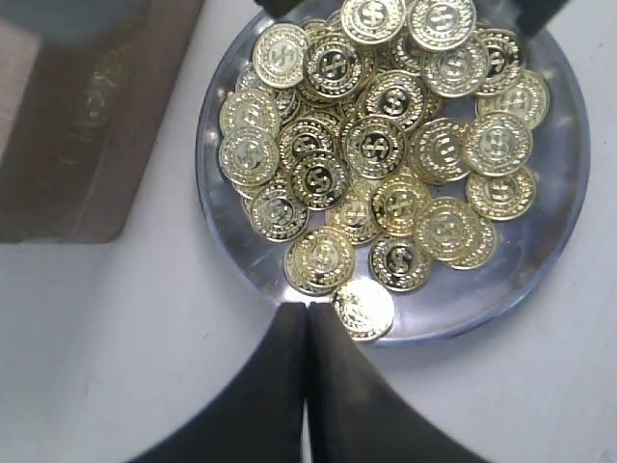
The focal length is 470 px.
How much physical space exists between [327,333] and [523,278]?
0.592ft

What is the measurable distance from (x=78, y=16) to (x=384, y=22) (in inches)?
5.87

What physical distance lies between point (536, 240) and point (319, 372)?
19.8 cm

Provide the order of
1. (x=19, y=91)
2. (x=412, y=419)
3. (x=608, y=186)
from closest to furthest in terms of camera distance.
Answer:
(x=412, y=419) → (x=19, y=91) → (x=608, y=186)

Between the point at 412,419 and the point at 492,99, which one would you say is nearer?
the point at 412,419

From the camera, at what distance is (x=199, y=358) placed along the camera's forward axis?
277 millimetres

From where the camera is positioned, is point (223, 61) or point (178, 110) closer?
point (223, 61)

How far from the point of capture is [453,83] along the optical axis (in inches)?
9.96

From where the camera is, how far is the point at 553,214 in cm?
24.3

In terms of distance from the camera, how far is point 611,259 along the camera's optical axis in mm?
245

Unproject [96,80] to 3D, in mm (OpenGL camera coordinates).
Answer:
(-94, 58, -214)

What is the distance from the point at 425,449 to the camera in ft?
0.200

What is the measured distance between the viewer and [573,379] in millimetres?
246

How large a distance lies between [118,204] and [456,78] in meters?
0.197

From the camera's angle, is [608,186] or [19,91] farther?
[608,186]

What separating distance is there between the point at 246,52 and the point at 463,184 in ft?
0.456

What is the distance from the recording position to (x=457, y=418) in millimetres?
254

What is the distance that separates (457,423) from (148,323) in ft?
0.595

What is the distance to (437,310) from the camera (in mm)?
255

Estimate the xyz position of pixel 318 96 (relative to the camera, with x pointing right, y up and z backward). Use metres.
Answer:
(0.006, 0.063, -0.263)

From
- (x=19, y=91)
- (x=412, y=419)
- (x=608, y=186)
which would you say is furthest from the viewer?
(x=608, y=186)

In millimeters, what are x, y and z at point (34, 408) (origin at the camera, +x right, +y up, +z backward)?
(-167, -121, -292)

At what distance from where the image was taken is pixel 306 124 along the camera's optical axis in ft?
0.871
